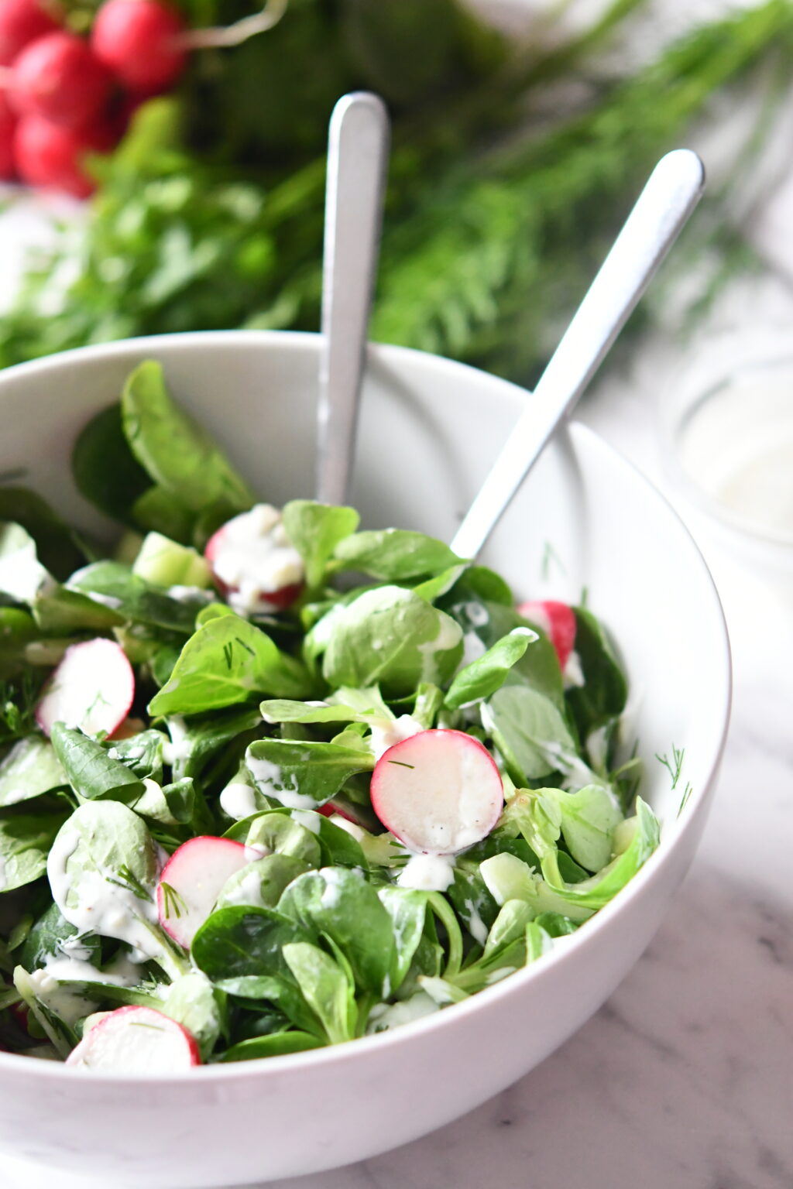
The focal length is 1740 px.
Looking at this photo, what's the depth of the metal serving spoon @ <348, 277>?
(A) 45 centimeters (B) 71 centimeters
A
Estimate the distance from the camera to the red radish slice @ <135, 1044>.
(A) 35 centimeters (B) 67 centimeters (C) 18 centimeters (D) 10 centimeters
A
what is distance of the sliced radish @ <437, 792> to the camera
(A) 25 centimeters (B) 38 centimeters
B
What distance is the spot at <446, 747> from the camera at?
(A) 24 centimeters (B) 39 centimeters
B
